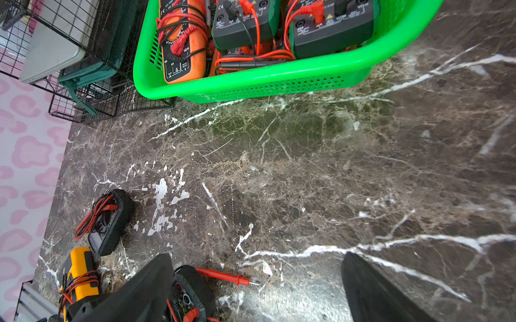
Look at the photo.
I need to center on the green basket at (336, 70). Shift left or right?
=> Right!
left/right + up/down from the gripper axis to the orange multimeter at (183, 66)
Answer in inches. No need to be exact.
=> Move the gripper 4 inches to the left and 3 inches up.
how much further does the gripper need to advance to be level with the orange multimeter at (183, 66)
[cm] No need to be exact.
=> 23 centimetres.
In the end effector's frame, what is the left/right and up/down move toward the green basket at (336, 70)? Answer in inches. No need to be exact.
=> To line the gripper up with the green basket at (336, 70) in its own frame, it should move 3 inches to the right and 3 inches up.
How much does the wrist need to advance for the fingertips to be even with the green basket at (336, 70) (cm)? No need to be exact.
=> 11 centimetres forward.
